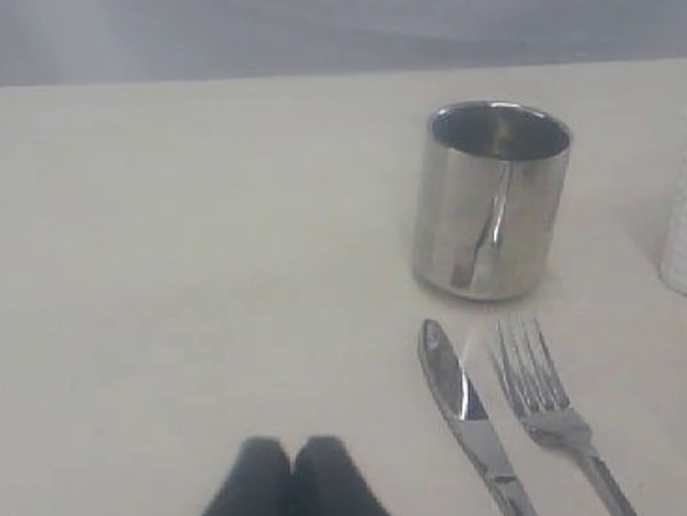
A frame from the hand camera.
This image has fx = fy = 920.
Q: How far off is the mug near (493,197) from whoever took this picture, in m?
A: I'd say 0.427 m.
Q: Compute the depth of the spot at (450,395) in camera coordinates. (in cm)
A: That's 39.6 cm.
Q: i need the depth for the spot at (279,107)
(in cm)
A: 65.6 cm or so.
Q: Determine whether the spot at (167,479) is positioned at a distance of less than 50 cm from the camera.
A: Yes.
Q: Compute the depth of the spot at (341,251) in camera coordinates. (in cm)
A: The spot at (341,251) sits about 49.7 cm away.
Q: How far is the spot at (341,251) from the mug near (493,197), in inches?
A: Somewhere around 4.0 in.
